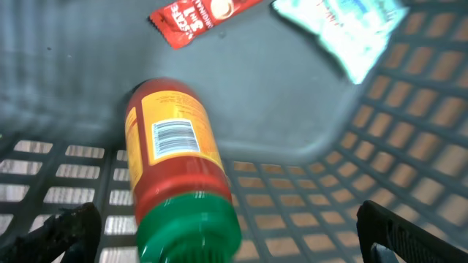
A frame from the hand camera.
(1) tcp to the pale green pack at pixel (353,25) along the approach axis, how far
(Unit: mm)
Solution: It's 163 mm.
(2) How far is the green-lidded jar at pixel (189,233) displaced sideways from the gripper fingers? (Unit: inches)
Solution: For the green-lidded jar at pixel (189,233): 0.7 in left.
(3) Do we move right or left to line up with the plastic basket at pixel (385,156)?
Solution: Right, no doubt.
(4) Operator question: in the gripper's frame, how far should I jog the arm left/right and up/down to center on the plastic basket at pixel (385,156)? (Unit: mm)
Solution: The alignment correction needed for the plastic basket at pixel (385,156) in the gripper's own frame is 154 mm right and 56 mm down.
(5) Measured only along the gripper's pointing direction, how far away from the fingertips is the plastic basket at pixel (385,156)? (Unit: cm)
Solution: 13.4 cm along the approach axis.
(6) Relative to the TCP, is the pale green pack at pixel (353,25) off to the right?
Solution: yes
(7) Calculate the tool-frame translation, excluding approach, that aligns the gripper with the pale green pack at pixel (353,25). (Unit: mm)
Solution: The in-plane displacement from the gripper axis to the pale green pack at pixel (353,25) amounts to 108 mm right and 66 mm up.
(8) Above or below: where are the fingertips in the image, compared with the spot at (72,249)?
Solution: The fingertips appear above the spot at (72,249) in the image.
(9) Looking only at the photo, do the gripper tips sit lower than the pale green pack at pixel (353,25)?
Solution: Yes.
